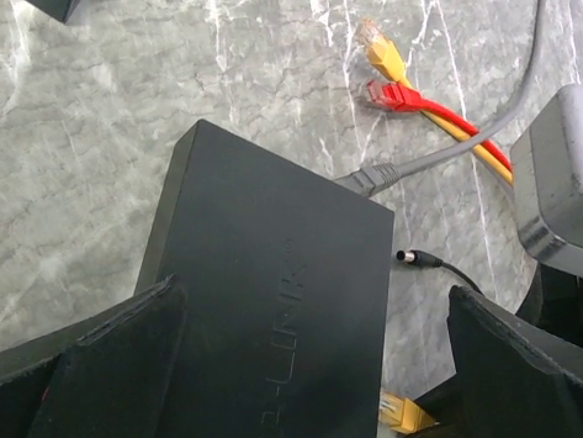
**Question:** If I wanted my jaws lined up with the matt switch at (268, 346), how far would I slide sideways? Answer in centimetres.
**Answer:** Left 1.7 centimetres

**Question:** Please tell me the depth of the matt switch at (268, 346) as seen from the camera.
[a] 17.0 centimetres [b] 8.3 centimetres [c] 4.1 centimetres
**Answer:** [a]

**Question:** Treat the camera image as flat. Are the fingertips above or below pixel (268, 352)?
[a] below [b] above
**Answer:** [b]

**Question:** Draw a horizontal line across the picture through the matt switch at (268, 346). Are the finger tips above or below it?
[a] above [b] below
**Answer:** [a]

